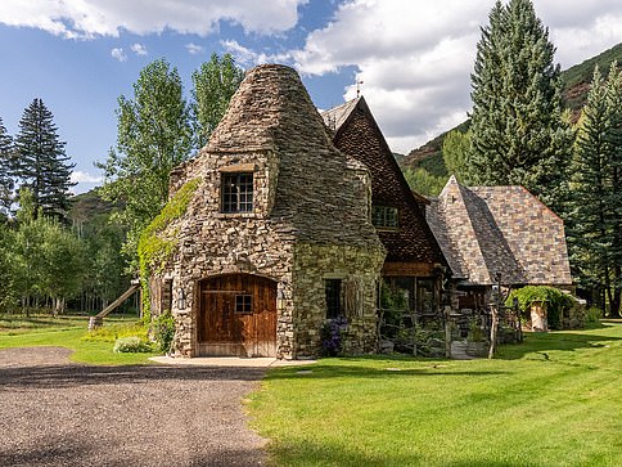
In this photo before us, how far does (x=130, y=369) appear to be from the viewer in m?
14.0

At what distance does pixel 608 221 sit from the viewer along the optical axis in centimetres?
3429

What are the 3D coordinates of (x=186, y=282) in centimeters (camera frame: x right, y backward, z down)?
(-393, -1656, 155)

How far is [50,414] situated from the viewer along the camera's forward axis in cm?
907

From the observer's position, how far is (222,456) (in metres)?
6.79

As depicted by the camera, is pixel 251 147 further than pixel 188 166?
No

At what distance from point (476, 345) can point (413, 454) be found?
11208mm

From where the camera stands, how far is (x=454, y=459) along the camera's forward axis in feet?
21.2

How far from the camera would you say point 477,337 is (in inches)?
717

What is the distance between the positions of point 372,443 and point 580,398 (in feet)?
17.7

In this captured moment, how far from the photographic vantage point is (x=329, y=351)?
53.9 ft

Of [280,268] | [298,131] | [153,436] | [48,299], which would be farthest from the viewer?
[48,299]

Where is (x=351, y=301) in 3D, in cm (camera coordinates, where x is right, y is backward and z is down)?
(136, -1712, 228)

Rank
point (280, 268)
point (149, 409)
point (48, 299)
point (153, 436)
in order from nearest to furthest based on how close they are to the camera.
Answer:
point (153, 436) < point (149, 409) < point (280, 268) < point (48, 299)

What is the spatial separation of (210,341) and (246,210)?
4392 mm

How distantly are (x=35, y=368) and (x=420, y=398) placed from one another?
35.7 feet

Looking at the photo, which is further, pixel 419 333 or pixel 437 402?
pixel 419 333

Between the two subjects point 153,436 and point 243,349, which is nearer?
point 153,436

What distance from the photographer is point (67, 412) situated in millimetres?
9251

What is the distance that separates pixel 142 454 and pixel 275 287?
968 cm

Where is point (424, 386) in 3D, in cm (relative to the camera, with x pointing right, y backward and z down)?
(248, -1106, 334)

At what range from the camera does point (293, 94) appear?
1944 centimetres

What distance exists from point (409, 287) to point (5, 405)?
16.7m
